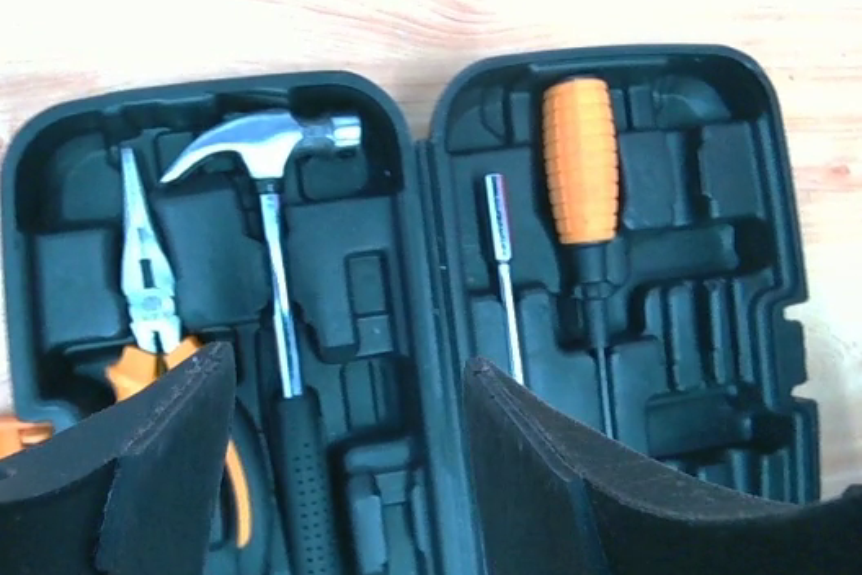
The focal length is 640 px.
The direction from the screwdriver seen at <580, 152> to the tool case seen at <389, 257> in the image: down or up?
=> down
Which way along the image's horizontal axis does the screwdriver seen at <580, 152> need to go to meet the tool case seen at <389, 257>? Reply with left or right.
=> left
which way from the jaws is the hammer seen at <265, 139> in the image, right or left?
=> left
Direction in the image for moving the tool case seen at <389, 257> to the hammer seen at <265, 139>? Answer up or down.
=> up
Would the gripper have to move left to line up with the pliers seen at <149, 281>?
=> yep
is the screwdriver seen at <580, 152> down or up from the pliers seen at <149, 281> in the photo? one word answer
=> up
